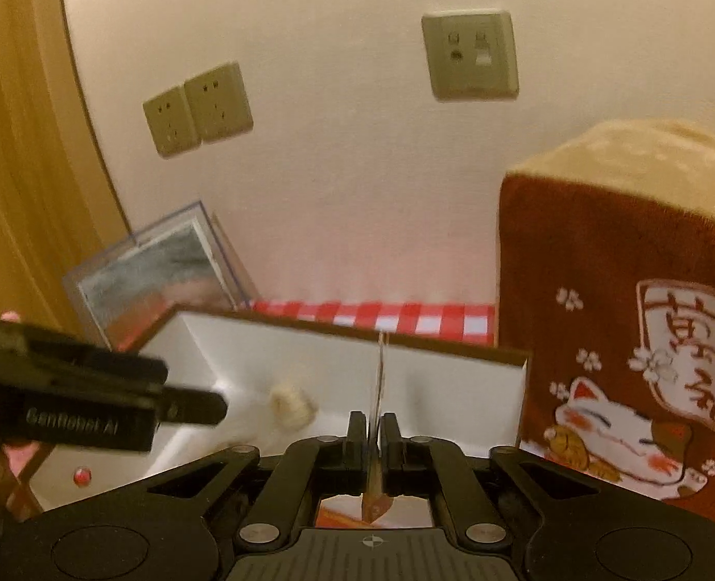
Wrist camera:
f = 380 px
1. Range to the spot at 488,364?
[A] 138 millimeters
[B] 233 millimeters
B
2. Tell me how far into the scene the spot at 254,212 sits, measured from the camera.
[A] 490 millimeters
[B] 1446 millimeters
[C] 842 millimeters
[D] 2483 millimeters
A
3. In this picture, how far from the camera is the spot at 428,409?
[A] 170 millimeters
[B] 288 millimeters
B
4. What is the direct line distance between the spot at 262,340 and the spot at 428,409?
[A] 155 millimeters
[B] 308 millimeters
A
